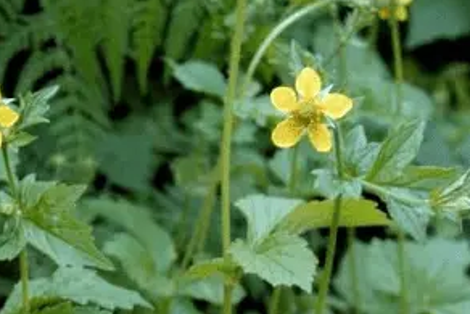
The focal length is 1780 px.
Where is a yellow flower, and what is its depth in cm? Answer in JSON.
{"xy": [308, 111], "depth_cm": 36.1}
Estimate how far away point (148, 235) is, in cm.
48.8
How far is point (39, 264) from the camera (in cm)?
49.9
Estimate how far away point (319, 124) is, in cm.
36.1
